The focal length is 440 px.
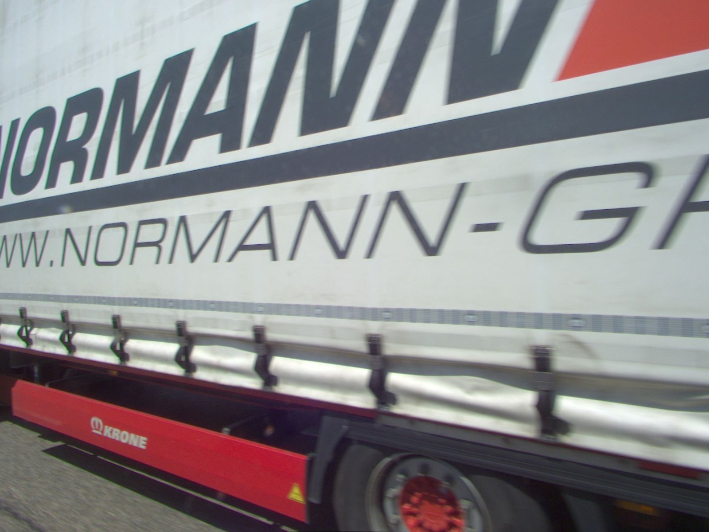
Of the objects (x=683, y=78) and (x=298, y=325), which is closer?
(x=683, y=78)

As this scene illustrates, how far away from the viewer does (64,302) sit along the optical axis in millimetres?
2875

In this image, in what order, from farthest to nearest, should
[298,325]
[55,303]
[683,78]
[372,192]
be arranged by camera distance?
[55,303] → [298,325] → [372,192] → [683,78]

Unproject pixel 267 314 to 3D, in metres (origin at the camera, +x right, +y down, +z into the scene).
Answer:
(-0.38, 0.21, 1.89)

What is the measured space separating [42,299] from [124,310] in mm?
1105

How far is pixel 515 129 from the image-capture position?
1.27 m

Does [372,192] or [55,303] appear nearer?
[372,192]

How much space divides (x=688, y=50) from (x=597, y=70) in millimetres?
196

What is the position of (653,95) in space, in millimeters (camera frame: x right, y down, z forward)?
(754, -412, 1145)

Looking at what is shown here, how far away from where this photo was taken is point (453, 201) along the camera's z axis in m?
1.57

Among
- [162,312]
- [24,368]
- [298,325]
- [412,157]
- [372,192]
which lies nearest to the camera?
[412,157]

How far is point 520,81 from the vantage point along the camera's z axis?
1295 mm

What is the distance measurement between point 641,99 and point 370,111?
86 cm

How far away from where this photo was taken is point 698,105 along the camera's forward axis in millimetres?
1100

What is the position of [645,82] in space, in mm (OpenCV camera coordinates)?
(745, -451, 1162)

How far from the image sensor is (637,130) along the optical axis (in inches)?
50.9

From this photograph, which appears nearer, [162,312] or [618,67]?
[618,67]

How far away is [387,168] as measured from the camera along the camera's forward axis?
5.40 ft

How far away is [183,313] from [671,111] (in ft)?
6.79

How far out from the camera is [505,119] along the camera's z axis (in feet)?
4.29

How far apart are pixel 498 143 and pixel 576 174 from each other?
23cm

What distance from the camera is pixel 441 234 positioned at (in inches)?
57.8

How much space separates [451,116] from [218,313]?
1.36 meters
